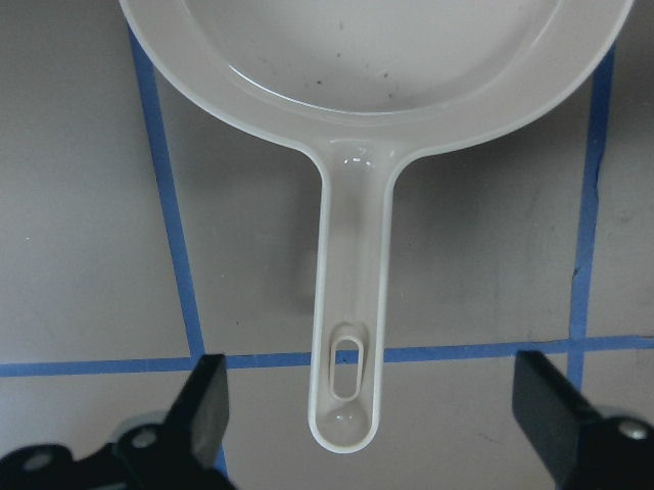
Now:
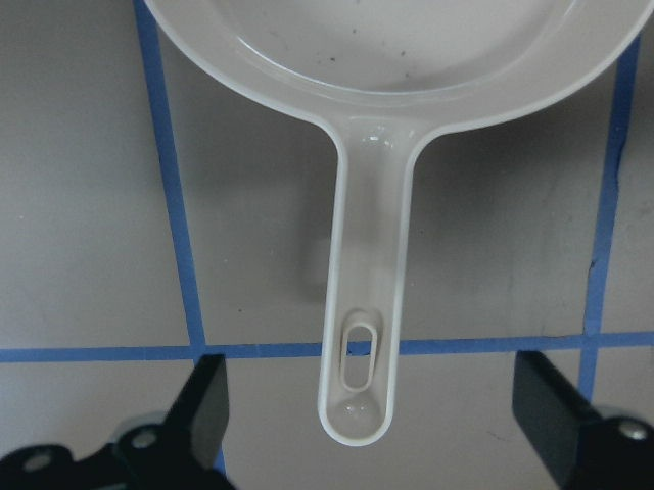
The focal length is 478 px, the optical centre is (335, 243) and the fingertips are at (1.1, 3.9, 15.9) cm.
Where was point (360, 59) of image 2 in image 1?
[345, 81]
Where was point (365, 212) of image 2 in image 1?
[348, 231]
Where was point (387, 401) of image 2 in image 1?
[373, 410]
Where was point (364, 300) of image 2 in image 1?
[350, 314]
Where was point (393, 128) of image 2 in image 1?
[374, 149]
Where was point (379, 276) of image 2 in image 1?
[363, 291]
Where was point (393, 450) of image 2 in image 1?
[389, 455]
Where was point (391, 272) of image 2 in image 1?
[375, 287]
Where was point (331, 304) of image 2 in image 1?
[318, 319]
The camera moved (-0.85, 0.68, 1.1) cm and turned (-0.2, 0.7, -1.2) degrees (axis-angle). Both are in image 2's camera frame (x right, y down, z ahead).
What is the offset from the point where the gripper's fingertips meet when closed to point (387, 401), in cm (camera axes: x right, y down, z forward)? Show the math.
Same point in image 1: (373, 410)
Lens distortion: small
Without the rotation = (373, 410) rotated by (0.2, -0.7, 1.2) degrees = (364, 409)
Disparity in x = 364 - 387 = -23 px
Pixels from centre = 364 - 335 = 29 px
Depth = (focal length * move right - pixels from centre * move ahead) / disparity = (478 * (-0.85) - 29 * 1.1) / (-23) = (-406.3 - 31.9) / (-23) = -438.2 / (-23) = 19.1 cm
Right of the camera = (x - centre x) * depth / focal length = (387 - 335) * 19.1 / 478 = 2.1 cm
Down from the camera = (y - centre y) * depth / focal length = (401 - 243) * 19.1 / 478 = 6.3 cm
Offset = (right, down, depth) - fingertips = (2.1, 6.3, 19.1) - (1.1, 3.9, 15.9) = (1.0, 2.4, 3.2) cm
Would the fingertips close on that exact spot? no
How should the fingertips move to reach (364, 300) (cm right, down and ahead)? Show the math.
Same point in image 1: (350, 314)
Lens distortion: small
Without the rotation = (350, 314) rotated by (0.2, -0.7, 1.2) degrees = (343, 313)
Disparity in x = 343 - 364 = -21 px
Pixels from centre = 343 - 335 = 8 px
Depth = (focal length * move right - pixels from centre * move ahead) / disparity = (478 * (-0.85) - 8 * 1.1) / (-21) = (-406.3 - 8.8) / (-21) = -415.1 / (-21) = 19.8 cm
Right of the camera = (x - centre x) * depth / focal length = (364 - 335) * 19.8 / 478 = 1.2 cm
Down from the camera = (y - centre y) * depth / focal length = (300 - 243) * 19.8 / 478 = 2.4 cm
Offset = (right, down, depth) - fingertips = (1.2, 2.4, 19.8) - (1.1, 3.9, 15.9) = (0.1, -1.5, 3.9) cm
Would the fingertips close on that exact spot? no
